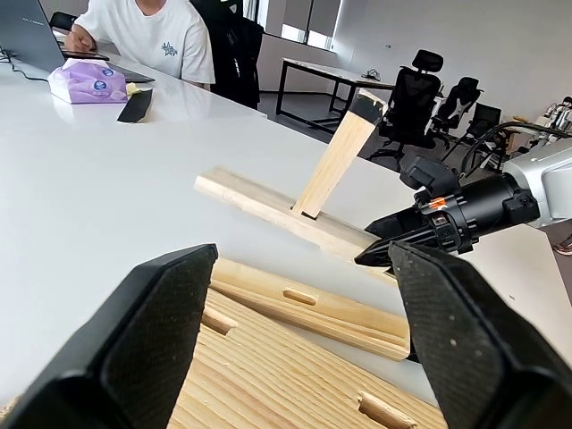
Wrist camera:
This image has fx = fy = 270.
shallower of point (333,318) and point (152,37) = point (333,318)
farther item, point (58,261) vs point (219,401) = point (58,261)
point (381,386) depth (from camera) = 20 centimetres
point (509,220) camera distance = 22 centimetres
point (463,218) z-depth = 22 centimetres
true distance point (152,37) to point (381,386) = 128 centimetres
